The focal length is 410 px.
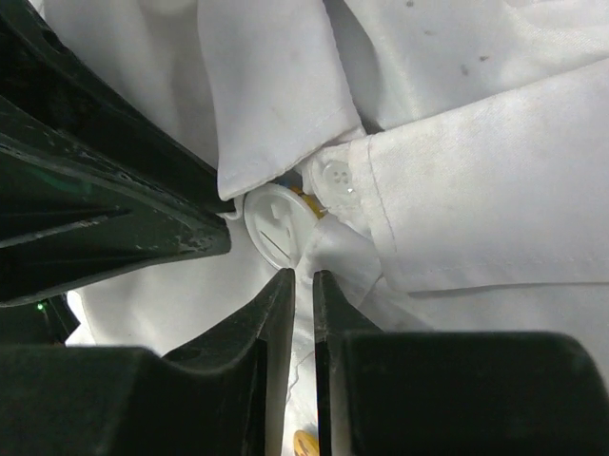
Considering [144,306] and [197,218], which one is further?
[144,306]

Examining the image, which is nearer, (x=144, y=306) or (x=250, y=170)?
(x=250, y=170)

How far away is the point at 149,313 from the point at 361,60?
147 mm

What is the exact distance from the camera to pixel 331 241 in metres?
0.141

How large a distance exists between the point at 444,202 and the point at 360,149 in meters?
0.026

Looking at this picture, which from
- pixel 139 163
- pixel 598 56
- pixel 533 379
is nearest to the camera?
pixel 533 379

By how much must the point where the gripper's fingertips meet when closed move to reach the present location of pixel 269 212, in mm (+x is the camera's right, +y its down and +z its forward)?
(-13, -24, 11)

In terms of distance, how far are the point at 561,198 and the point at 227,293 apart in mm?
138

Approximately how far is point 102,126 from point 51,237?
1.59 inches

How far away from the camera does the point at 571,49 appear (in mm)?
85

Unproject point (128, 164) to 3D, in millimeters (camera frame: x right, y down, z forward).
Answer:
(-63, -23, 151)

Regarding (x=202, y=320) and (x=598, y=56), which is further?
(x=202, y=320)

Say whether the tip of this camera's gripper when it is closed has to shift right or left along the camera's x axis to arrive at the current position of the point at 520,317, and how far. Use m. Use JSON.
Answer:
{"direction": "right", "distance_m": 0.057}

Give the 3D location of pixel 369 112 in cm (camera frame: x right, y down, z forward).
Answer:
(1.8, -3.2, 11.4)

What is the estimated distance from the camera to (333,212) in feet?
0.438

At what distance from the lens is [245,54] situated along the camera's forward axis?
123 mm

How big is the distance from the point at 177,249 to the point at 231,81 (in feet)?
0.199

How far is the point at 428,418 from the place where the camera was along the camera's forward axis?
0.097 ft

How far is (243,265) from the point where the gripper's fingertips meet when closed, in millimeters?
39

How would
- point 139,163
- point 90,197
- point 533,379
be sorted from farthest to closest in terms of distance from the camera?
point 139,163, point 90,197, point 533,379

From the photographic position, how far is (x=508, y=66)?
95mm

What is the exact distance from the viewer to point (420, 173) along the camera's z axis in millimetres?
99

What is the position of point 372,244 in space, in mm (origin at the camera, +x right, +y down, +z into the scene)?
(22, 5, 133)

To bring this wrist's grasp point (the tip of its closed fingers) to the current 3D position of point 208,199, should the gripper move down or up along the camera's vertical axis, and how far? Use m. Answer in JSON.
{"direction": "up", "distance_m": 0.029}

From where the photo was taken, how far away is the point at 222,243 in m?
0.149

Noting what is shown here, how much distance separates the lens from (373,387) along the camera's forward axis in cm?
3.1

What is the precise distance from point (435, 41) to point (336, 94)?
2.8 centimetres
